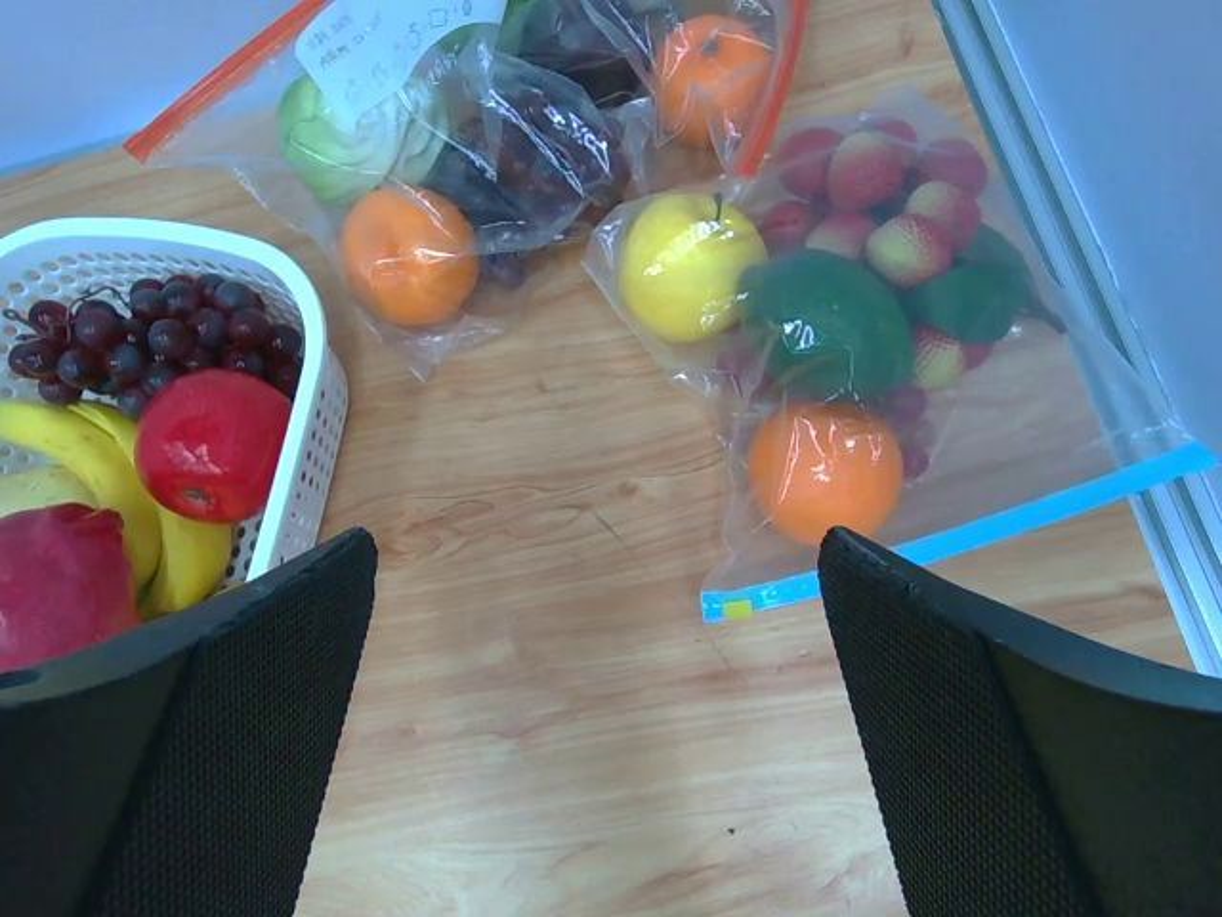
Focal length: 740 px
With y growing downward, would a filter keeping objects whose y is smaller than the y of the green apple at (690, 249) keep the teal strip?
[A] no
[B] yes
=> A
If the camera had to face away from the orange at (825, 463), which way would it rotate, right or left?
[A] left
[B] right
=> A
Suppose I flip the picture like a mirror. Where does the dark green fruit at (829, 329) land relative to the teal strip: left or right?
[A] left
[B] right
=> B
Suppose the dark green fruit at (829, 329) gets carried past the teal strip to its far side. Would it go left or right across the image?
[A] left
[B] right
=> B
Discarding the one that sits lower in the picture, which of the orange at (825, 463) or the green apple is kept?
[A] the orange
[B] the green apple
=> B
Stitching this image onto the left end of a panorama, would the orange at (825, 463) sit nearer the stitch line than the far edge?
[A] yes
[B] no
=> A
